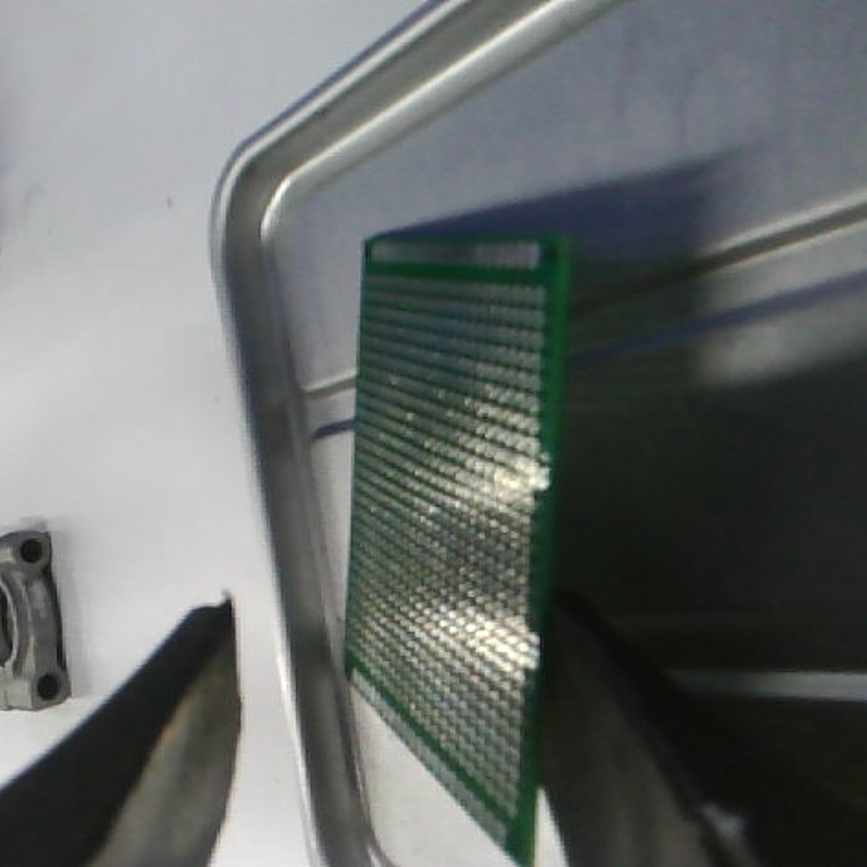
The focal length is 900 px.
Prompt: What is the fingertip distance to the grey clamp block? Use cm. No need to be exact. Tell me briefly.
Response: I estimate 19cm.

